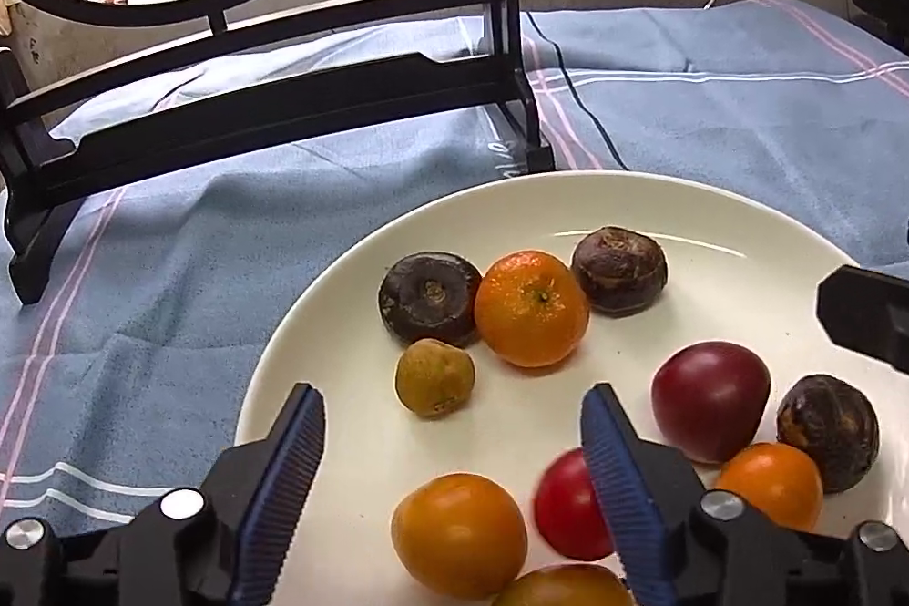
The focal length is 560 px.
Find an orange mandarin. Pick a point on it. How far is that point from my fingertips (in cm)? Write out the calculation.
Where the fingertips would meet: pixel (449, 403), depth: about 13.1 cm
Orange mandarin: pixel (530, 308), depth: about 19.5 cm
Forward = object depth - fingertip depth = 19.5 - 13.1 = 6.4 cm
Right of the fingertips: about 2.8 cm
Down from the fingertips: about -1.7 cm
Distance = sqrt(forward^2 + right^2 + down^2) = sqrt(6.4^2 + 2.8^2 + (-1.7)^2) = 7.2 cm
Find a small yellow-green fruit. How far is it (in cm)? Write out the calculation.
Location: (434, 381)
Edges: (395, 372), (473, 390)
Size in pixels = sqrt((473 - 395)^2 + (390 - 372)^2) = 80 px
Physical size: about 2.8 cm
Distance from the camera = focal length * physical size / size in pixels = 560 * 2.8 / 80 = 19.6 cm
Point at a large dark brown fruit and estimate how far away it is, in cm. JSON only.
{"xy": [829, 420], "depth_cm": 14.9}
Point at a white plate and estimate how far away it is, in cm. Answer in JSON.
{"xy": [688, 223], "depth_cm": 24.6}
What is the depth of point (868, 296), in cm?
9.3
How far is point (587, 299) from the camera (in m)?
0.23
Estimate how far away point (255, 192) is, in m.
0.34
